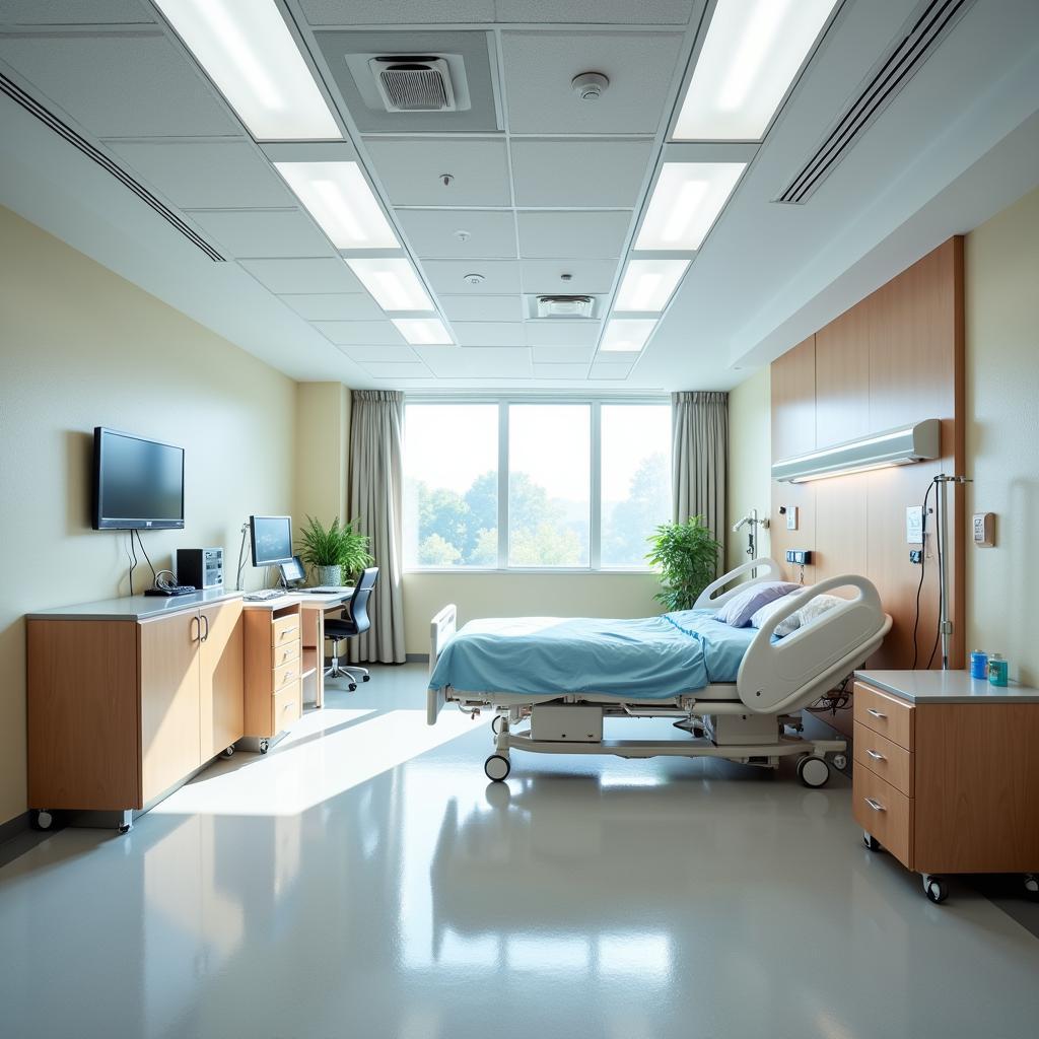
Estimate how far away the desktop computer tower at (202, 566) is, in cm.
456.6
